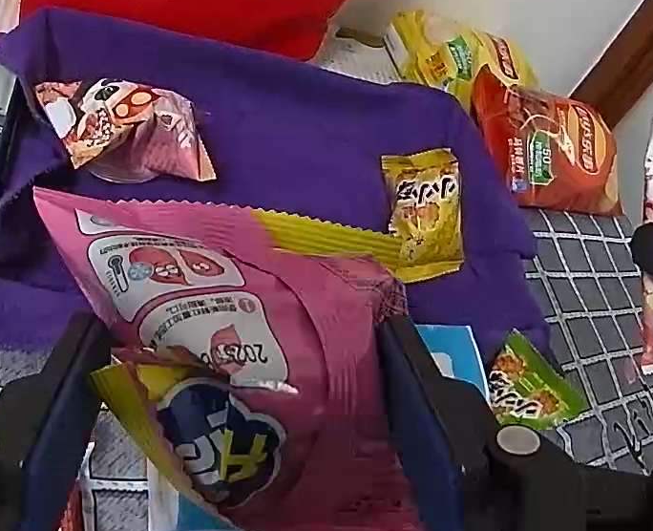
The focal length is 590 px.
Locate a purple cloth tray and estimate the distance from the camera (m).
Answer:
[308, 125], 0.405 m

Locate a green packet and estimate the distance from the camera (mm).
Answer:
(533, 383), 308 mm

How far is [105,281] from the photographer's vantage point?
0.352ft

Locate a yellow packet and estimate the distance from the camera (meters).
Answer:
(425, 216), 0.353 meters

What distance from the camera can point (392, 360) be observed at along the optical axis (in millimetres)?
108

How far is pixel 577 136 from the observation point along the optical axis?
1.593 feet

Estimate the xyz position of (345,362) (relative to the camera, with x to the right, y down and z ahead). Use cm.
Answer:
(0.4, 1.8, 11.0)

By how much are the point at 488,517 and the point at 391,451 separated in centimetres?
4.6

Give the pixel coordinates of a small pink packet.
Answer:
(136, 125)

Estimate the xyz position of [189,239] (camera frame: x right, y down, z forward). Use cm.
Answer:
(-2.9, -0.5, 12.3)

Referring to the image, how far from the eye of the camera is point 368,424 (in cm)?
11.3

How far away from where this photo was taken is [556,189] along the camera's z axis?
476 mm

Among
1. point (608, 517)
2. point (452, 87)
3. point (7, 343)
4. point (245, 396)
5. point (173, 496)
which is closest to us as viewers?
point (608, 517)

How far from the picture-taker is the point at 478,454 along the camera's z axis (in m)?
0.080

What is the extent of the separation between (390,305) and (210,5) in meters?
0.305

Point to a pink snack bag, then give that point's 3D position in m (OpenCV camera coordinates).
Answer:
(251, 373), at (-0.013, 0.019, 0.102)

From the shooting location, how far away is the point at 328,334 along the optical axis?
0.111 meters

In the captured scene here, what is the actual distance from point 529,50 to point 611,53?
137 mm

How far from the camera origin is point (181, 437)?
103 millimetres

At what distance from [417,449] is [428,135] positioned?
1.238 ft

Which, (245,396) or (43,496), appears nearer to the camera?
(43,496)

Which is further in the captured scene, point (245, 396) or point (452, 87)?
point (452, 87)
